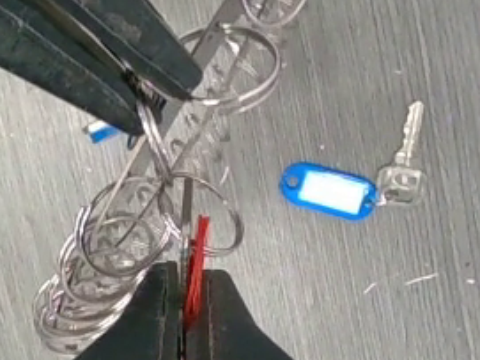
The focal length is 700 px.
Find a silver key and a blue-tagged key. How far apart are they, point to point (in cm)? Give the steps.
Silver key: pixel (399, 181), depth ~ 35.0 cm
Blue-tagged key: pixel (312, 187), depth ~ 35.2 cm
Offset in the image plane ~ 4.4 cm
Depth offset = 35.2 - 35.0 = 0.2 cm
Straight-line distance = sqrt(offset in the image plane**2 + depth offset**2) = sqrt(4.4**2 + 0.2**2) = 4.4 cm
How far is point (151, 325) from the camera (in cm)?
10.8
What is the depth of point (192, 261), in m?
0.12
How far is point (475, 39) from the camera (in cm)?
33.6
